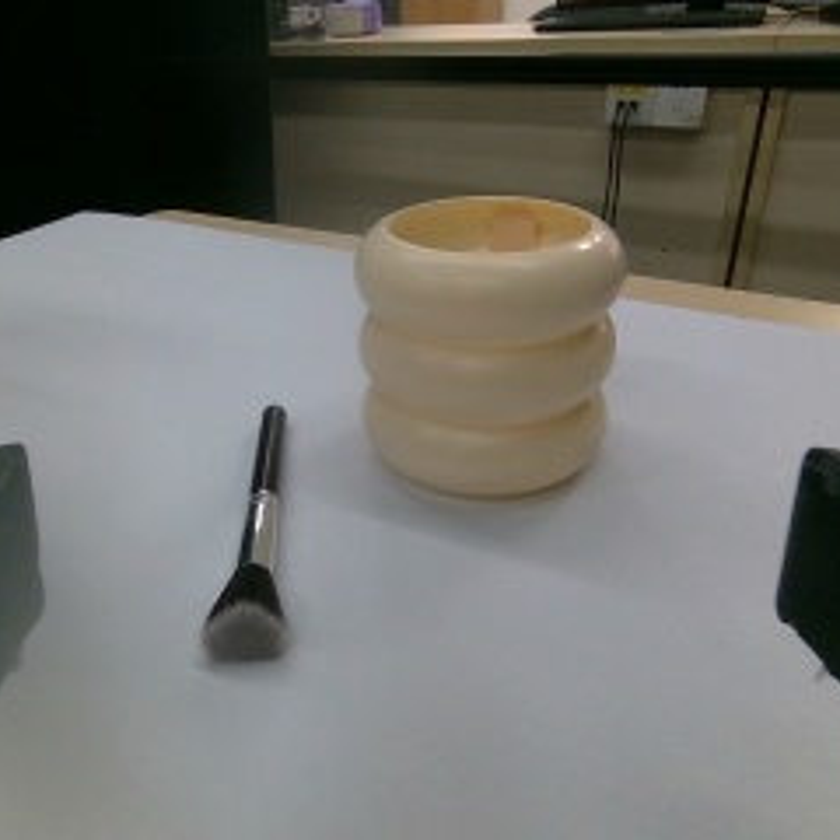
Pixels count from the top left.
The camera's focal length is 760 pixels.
Query: Can I get the width of the cream ribbed holder near x=491, y=271 in centimetres? Reply in plain English.
Result: About 9.5 cm across.
Query: Depth estimate for the makeup brush near x=243, y=635, please. Use centimetres. Reply in plain English.
Result: 23.8 cm.
Query: How far into the scene is the cream ribbed holder near x=491, y=271, counting from the camera in centimetres? Reply in plain English.
Result: The camera is 25.7 cm from the cream ribbed holder near x=491, y=271.
